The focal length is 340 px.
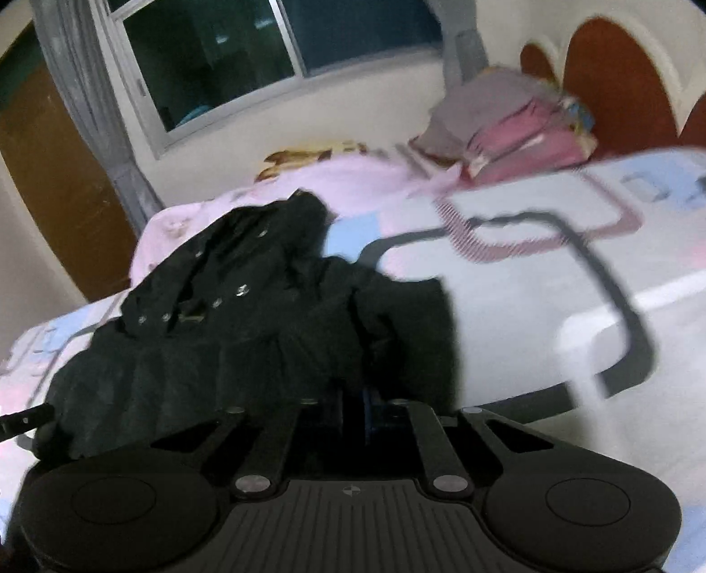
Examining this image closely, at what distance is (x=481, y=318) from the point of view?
0.26 metres

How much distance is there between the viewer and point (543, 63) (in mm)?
1058

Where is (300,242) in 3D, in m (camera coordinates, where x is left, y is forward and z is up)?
(0.061, 0.384, 0.051)

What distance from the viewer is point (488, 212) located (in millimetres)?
370

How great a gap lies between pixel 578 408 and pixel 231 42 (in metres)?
1.83

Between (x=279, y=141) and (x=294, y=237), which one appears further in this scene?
(x=279, y=141)

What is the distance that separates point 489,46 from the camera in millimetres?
1231

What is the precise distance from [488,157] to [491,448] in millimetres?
1088

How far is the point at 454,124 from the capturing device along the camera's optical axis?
1151 millimetres

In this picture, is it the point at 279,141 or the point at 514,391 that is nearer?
the point at 514,391

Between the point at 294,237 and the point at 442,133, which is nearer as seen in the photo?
the point at 294,237

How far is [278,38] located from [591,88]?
1373 millimetres

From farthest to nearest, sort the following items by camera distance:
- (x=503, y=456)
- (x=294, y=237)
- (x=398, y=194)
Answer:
(x=398, y=194) → (x=294, y=237) → (x=503, y=456)

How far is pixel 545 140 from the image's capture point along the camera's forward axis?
888 millimetres

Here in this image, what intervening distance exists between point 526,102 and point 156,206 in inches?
71.02

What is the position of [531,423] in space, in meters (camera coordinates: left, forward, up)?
(-0.112, 0.177, -0.084)

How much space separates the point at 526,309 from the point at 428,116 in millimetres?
1537

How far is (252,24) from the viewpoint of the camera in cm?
120.6

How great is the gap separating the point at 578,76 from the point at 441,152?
67.6 cm

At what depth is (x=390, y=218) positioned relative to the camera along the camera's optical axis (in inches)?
16.70

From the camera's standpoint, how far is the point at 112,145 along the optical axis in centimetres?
130.0

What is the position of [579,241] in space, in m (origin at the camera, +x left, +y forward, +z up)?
(-0.229, 0.284, 0.049)

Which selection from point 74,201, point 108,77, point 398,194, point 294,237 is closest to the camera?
point 294,237
